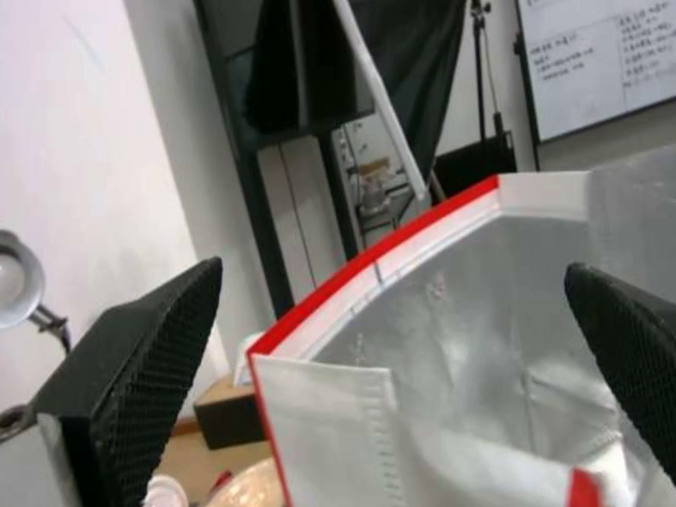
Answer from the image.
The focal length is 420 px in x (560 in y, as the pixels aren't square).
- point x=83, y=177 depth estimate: 95 cm
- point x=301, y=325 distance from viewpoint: 29 cm
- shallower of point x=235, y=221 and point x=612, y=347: point x=612, y=347
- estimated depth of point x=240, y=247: 100 cm
